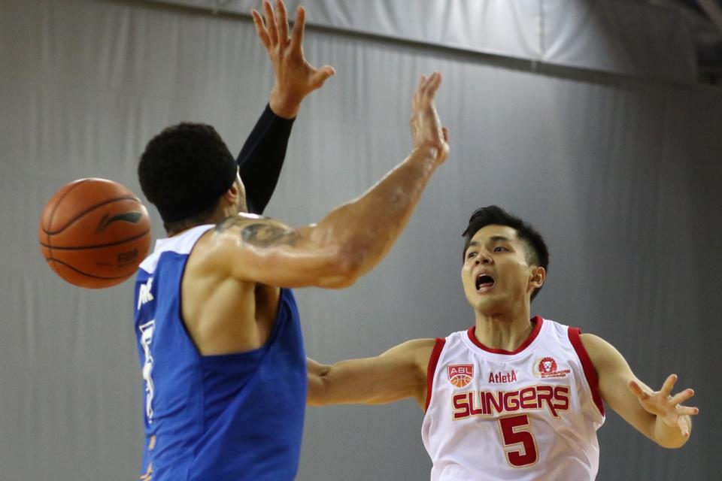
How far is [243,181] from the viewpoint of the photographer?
648cm

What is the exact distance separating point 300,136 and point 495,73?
8.20 feet

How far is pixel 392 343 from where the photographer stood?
569 inches

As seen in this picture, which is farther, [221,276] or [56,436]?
[56,436]

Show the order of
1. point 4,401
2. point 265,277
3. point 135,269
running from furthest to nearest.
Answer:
1. point 4,401
2. point 135,269
3. point 265,277

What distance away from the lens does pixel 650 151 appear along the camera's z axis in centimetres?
1731

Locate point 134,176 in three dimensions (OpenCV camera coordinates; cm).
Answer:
(-163, -46, 1318)

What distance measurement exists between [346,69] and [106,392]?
151 inches

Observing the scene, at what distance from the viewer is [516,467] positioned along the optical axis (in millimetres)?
7355

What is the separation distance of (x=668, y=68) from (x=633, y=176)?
1.25m

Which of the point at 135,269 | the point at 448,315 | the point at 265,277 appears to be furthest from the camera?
the point at 448,315

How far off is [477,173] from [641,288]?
6.75 ft

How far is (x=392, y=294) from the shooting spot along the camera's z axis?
1462cm

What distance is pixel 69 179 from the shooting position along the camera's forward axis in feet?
42.3

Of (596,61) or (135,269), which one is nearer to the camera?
(135,269)

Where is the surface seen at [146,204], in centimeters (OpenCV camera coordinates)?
(-155, -26, 1316)

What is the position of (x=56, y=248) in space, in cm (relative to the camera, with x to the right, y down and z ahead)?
(-104, 3, 621)

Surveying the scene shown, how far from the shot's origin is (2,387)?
1212cm

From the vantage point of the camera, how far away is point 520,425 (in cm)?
747

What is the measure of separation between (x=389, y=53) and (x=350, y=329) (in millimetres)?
2597

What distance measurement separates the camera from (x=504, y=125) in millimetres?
16172

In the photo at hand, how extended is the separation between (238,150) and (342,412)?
2.16 metres
